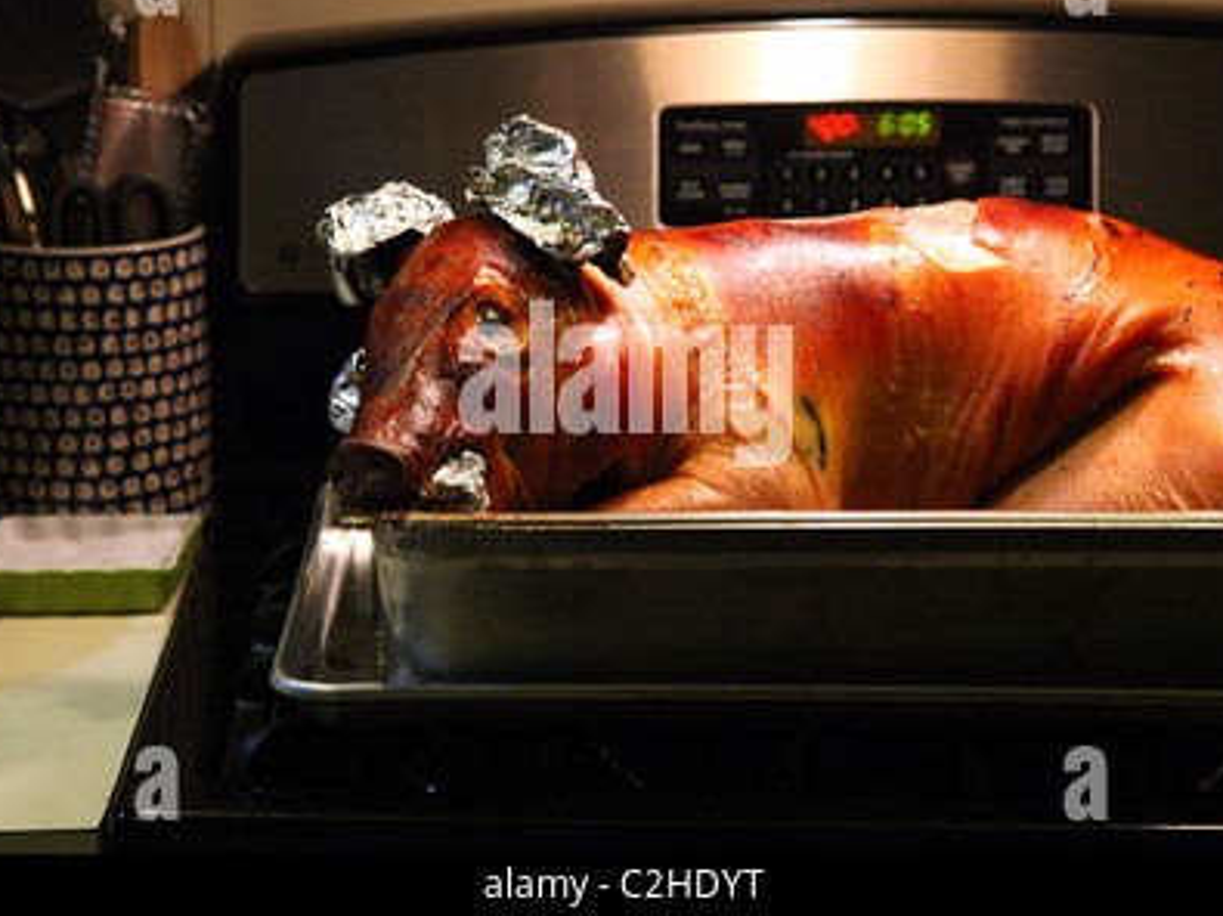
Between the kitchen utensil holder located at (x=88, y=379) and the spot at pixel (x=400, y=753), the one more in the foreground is the spot at pixel (x=400, y=753).
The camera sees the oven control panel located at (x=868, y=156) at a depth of 1.59 metres.
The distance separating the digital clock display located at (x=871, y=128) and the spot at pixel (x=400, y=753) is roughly 0.55 metres.
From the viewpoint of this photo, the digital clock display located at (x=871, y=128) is 1.59 metres away.
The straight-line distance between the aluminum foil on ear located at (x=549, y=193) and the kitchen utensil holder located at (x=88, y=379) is 0.42 metres.
